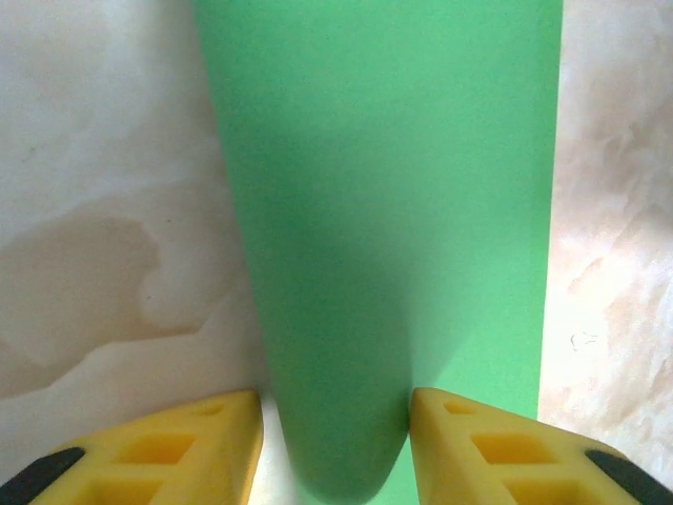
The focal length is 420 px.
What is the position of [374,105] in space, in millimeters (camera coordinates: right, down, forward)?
(9, -30, 83)

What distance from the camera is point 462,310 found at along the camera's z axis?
0.110m

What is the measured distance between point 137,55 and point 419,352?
8.7 centimetres

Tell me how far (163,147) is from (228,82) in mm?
16

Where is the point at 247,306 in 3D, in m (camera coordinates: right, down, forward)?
(-0.017, 0.010, 0.085)

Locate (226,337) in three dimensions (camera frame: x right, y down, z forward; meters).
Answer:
(-0.021, 0.017, 0.084)

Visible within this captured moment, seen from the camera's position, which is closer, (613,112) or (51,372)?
(51,372)

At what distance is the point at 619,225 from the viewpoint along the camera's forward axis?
0.141 meters

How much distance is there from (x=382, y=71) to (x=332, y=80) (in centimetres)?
1.1

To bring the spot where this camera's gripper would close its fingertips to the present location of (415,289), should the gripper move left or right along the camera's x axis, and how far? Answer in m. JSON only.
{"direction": "right", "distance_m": 0.020}

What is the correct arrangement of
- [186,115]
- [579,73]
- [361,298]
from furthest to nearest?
1. [579,73]
2. [361,298]
3. [186,115]

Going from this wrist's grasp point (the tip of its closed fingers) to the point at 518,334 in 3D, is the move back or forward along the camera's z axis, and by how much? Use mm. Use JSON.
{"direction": "forward", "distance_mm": 33}

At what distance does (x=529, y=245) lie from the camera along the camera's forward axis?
0.393 ft

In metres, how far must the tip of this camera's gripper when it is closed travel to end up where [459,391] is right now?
0.043

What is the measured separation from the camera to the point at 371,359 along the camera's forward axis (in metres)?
0.097

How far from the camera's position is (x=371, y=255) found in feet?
0.299

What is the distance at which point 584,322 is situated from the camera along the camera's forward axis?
147mm

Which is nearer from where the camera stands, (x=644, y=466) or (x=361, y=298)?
(x=361, y=298)

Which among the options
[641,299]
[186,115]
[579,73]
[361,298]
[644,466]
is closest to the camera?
[186,115]

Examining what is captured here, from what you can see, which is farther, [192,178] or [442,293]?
[442,293]

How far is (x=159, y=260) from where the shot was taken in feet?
0.245

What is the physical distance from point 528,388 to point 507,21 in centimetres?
11.1

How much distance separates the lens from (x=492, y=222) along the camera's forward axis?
0.355ft

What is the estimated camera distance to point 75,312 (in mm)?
70

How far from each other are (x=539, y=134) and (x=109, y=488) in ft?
0.400

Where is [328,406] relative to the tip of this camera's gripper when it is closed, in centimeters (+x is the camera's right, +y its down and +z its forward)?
(-0.1, 0.0, 0.2)

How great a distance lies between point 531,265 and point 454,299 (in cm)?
3.2
